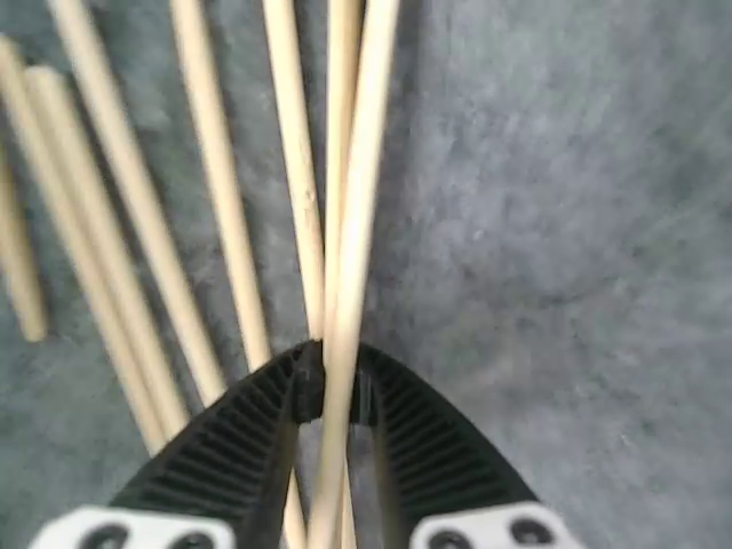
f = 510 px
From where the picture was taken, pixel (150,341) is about 13 cm away.
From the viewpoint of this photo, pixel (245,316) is 13 cm away.
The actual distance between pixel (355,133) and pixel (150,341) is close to 8 cm.
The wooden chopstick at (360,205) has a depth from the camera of 10 cm.
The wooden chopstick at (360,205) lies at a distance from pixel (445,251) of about 3 cm.
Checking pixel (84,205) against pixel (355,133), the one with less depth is pixel (355,133).
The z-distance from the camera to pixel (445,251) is 12 cm.
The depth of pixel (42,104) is 11 cm.
